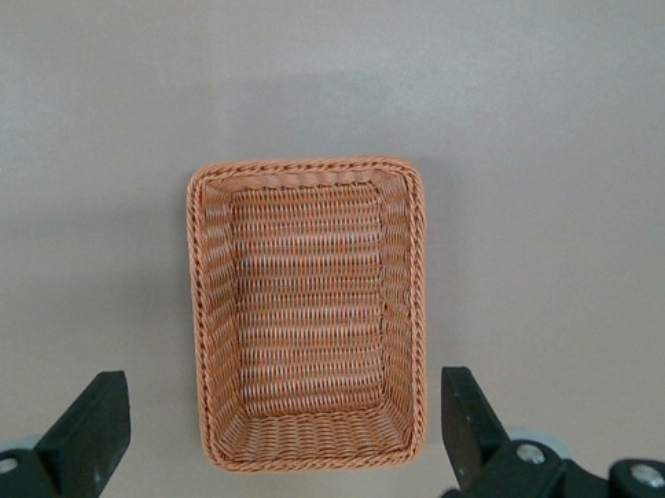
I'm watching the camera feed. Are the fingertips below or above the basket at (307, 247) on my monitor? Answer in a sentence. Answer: In the picture, the fingertips are below the basket at (307, 247).
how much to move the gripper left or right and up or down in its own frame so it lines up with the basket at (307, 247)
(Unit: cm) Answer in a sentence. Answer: It's 0.1 centimeters left and 6.2 centimeters down.
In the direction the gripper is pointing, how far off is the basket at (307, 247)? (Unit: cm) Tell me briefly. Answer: About 43.3 centimeters, forward only.
